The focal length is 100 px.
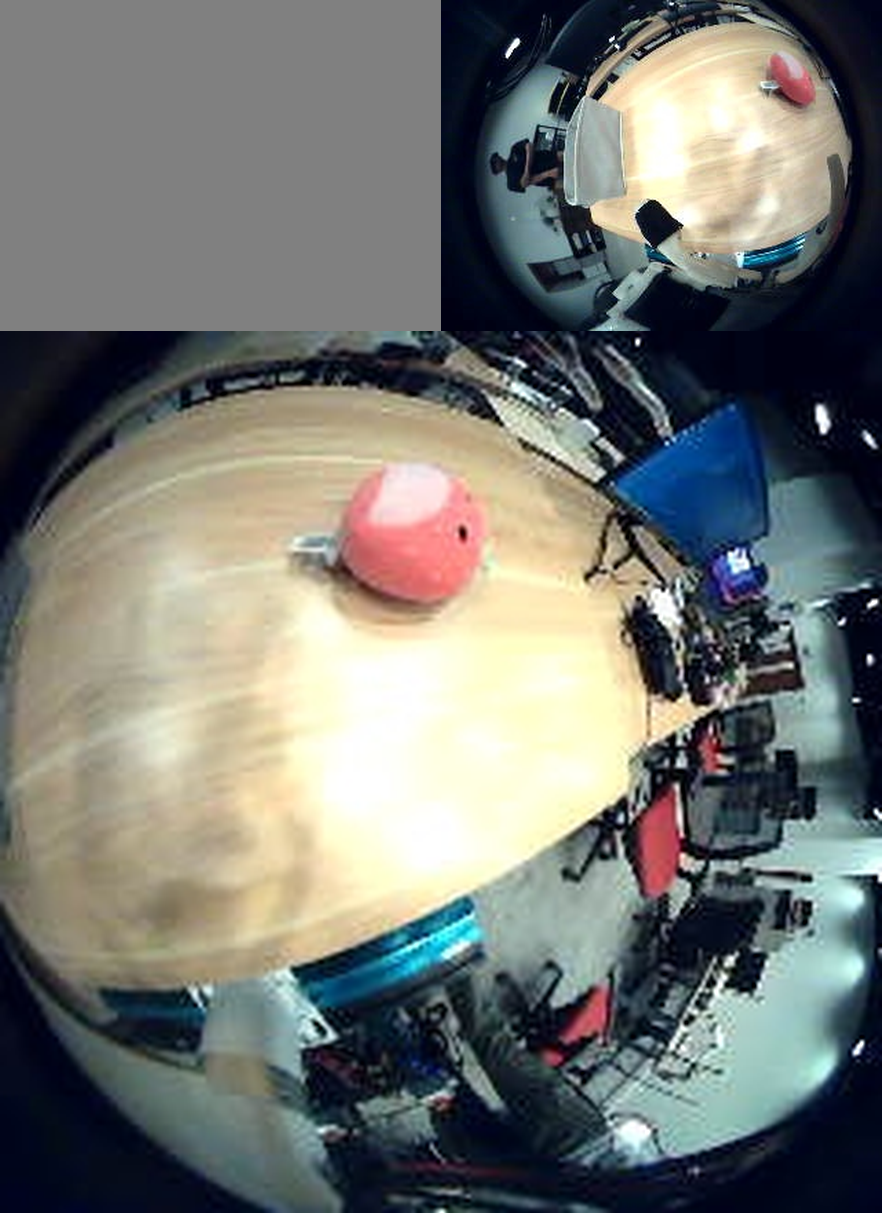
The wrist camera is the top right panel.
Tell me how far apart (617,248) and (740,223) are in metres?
2.302

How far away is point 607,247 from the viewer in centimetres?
178.1

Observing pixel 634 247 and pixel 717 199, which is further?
pixel 634 247

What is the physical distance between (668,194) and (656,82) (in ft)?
1.153

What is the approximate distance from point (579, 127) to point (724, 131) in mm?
357

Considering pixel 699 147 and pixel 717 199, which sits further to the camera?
pixel 699 147

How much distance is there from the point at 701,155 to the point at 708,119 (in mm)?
81

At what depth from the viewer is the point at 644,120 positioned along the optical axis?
1.001 feet

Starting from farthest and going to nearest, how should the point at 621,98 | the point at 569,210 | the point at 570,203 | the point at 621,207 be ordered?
the point at 569,210 → the point at 621,98 → the point at 621,207 → the point at 570,203

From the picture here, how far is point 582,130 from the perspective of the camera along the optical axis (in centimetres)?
23.7

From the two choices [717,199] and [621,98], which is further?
[621,98]

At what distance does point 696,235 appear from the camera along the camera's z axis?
0.641 feet

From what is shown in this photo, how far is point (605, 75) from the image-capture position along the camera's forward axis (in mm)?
438

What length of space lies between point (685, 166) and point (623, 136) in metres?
0.249

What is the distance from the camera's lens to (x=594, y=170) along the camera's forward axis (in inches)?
9.86

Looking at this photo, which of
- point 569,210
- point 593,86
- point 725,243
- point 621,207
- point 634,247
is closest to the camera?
point 725,243

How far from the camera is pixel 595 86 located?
0.490 metres

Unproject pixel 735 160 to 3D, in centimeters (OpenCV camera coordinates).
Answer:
(14.4, -0.4, 17.0)

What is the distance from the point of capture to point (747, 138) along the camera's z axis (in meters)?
0.157

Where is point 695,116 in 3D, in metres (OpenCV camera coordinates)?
(0.082, -0.107, 0.218)

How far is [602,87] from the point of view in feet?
5.905

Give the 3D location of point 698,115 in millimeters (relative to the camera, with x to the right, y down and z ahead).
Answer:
(88, -109, 215)

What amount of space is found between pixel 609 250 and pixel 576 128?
8.589 feet
